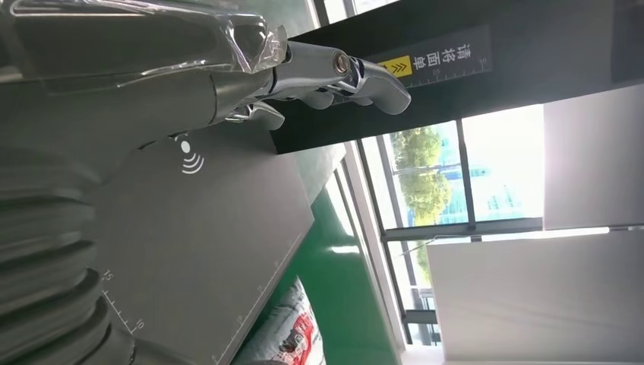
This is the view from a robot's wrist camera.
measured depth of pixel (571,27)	12.0 in.
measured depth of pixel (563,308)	69.1 in.
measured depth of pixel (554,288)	69.0 in.
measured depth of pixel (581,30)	12.0 in.
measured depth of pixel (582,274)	67.1 in.
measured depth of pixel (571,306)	68.6 in.
